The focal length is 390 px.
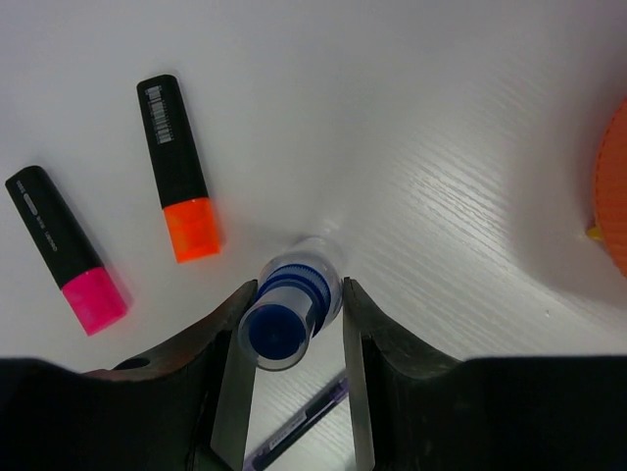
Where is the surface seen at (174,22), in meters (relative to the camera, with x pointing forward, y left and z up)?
(0.224, 0.082, 0.126)

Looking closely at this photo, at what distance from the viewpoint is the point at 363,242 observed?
22.0 cm

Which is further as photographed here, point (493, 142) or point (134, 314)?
point (134, 314)

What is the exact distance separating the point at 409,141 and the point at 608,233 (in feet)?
0.36

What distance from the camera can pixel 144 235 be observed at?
23.1cm

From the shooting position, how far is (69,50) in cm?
23.0

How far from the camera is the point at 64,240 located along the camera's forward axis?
0.724 ft

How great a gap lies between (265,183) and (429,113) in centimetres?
10.0

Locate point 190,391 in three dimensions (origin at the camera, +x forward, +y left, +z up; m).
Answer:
(0.065, 0.021, -0.026)

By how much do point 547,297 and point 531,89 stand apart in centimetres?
11.5

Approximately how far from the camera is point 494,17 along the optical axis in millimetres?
210

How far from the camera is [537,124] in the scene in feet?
0.69

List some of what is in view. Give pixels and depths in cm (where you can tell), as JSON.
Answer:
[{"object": "blue-capped clear bottle", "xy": [279, 329]}, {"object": "orange-capped marker", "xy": [179, 183], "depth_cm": 21.4}, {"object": "pink-capped marker", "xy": [67, 251], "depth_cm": 22.0}]

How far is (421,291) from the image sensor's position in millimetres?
219

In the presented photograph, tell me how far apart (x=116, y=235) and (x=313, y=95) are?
0.14 metres

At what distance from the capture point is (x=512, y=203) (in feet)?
0.70
